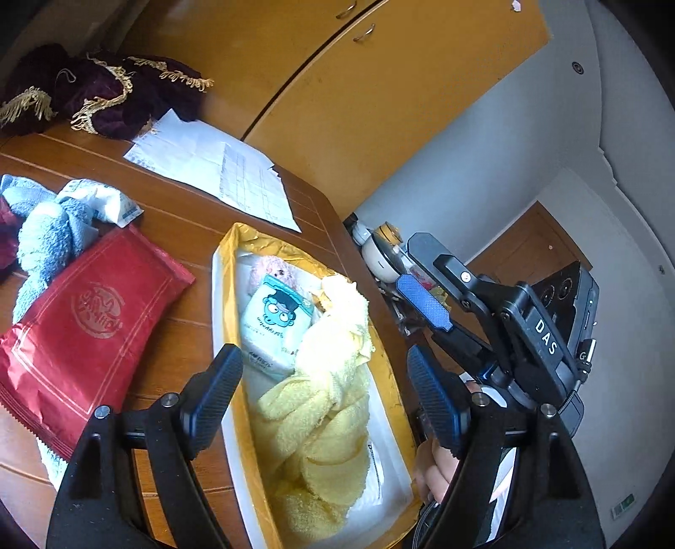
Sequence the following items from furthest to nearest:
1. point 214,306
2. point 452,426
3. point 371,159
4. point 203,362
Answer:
1. point 371,159
2. point 214,306
3. point 203,362
4. point 452,426

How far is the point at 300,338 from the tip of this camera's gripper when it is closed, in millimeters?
73

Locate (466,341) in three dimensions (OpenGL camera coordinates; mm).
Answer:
(118, -53, -188)

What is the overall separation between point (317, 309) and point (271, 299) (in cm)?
6.4

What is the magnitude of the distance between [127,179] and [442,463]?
395 mm

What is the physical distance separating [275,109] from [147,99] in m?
0.308

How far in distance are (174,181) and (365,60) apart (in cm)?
49.8

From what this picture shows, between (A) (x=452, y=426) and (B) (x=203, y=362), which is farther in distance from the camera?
(B) (x=203, y=362)

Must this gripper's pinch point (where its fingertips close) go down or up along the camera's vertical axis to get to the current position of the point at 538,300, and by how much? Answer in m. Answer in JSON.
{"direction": "up", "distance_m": 0.024}

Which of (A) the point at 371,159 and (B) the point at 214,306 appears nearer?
(B) the point at 214,306

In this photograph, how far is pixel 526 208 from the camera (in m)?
2.252

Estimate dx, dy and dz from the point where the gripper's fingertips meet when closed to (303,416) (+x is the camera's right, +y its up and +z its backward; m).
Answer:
(-0.013, -0.049, -0.010)

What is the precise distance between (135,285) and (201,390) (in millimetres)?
115

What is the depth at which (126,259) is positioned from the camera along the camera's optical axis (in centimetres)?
14.9

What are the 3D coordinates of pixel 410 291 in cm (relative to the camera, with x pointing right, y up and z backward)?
(7.1, -1.2, -20.8)

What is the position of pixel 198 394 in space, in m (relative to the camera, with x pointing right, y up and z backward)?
(-0.043, -0.040, -0.074)

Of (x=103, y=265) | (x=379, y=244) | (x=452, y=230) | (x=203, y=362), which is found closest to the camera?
(x=103, y=265)

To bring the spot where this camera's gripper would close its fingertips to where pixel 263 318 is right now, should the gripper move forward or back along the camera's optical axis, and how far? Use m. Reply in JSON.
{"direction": "forward", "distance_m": 0.057}

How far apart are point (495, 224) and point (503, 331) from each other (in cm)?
281.3

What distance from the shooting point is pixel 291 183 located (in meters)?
0.582

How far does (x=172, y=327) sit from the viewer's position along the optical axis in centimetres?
17.1

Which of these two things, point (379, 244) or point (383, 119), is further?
point (379, 244)

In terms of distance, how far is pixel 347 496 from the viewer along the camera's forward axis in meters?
0.123

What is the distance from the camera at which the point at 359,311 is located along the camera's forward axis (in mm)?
213

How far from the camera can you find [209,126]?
1.490ft

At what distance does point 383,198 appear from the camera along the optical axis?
5.207ft

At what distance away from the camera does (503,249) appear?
2.390 metres
